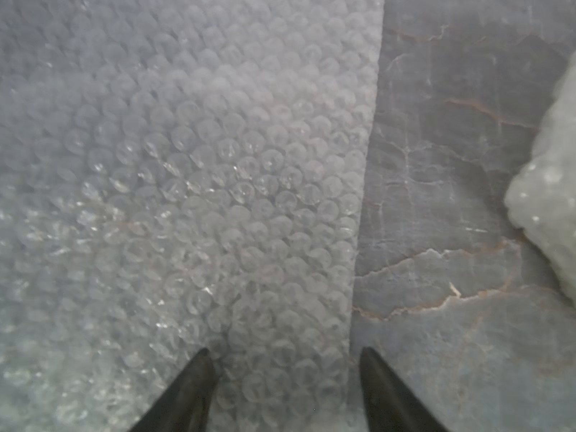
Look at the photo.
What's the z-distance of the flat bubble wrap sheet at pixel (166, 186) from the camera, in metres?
around 0.094 m
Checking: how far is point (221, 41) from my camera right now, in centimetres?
around 10.3 cm
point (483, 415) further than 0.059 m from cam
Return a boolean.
true
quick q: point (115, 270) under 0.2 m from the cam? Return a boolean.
true
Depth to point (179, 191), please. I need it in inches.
around 3.7 in
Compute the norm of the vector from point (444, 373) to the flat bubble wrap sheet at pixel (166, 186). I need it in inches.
around 5.4 in
